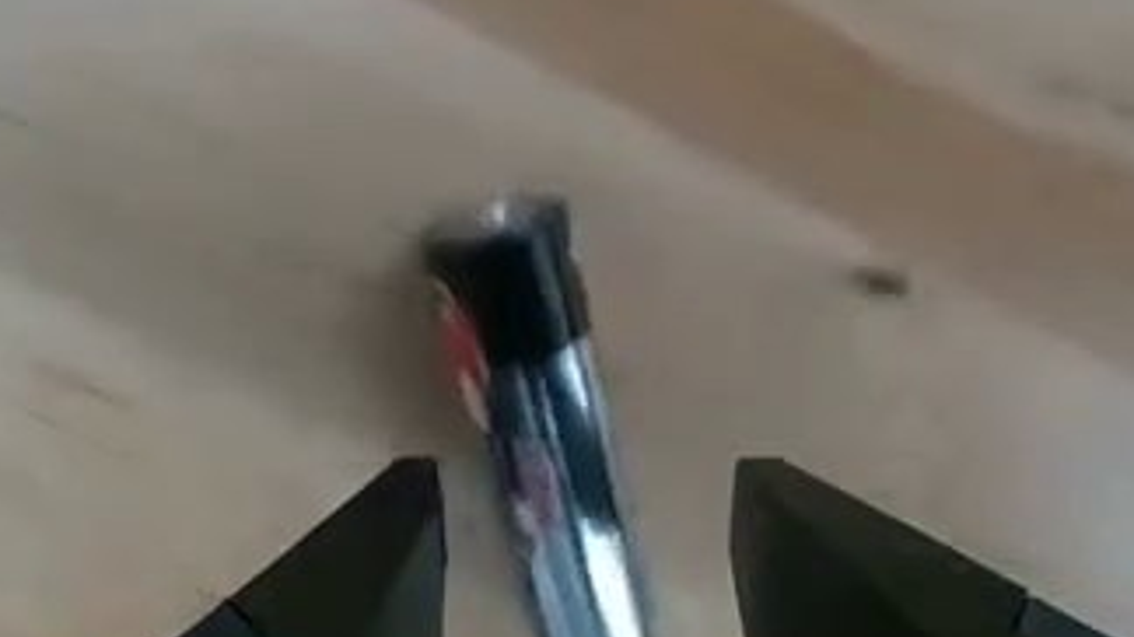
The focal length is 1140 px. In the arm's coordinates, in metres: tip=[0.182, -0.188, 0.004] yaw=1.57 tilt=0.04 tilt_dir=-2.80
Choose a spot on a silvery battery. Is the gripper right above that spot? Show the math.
Silvery battery: at (495, 250)
Going straight down, the gripper lands at: (603, 466)
Gap right in the image ≈ -0.011 m
Gap up in the image ≈ 0.022 m
Image right, in the arm's axes = (cos(yaw), sin(yaw)) = (cos(1.57), sin(1.57)) = (0.001, 1.000)
Image up, in the arm's axes = (-sin(yaw), cos(yaw)) = (-1.000, 0.001)
Move = gap right · image right + gap up · image up = -0.011 · (0.001, 1.000) + 0.022 · (-1.000, 0.001) = (-0.022, -0.011) m
Target = tip + move = (0.182, -0.188) + (-0.022, -0.011) = (0.160, -0.199) m
Length of the move = √((-0.022)² + (-0.011)²) = 0.025 m
Lined up (within 0.02 m)? 0.025 ≥ 0.02, so no
